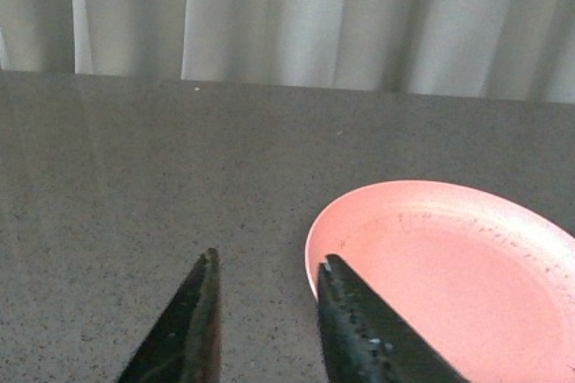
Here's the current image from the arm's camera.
Prompt: where's the plate seen at 506,295 from the tool tip, lateral vertical and depth
Response: right: 213 mm, down: 228 mm and forward: 226 mm

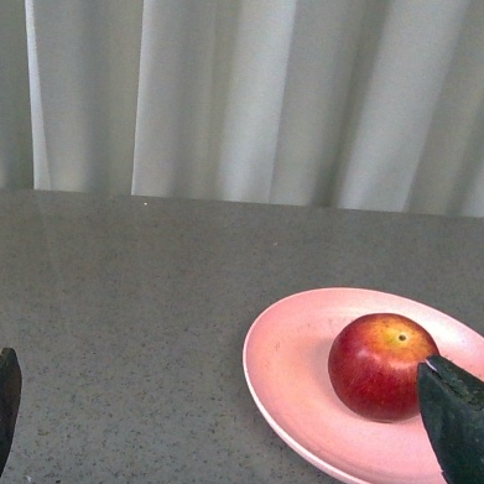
Prompt: where's the plate seen at 333,449 from the tool tip, lateral vertical and depth
Response: right: 112 mm, down: 227 mm and forward: 167 mm

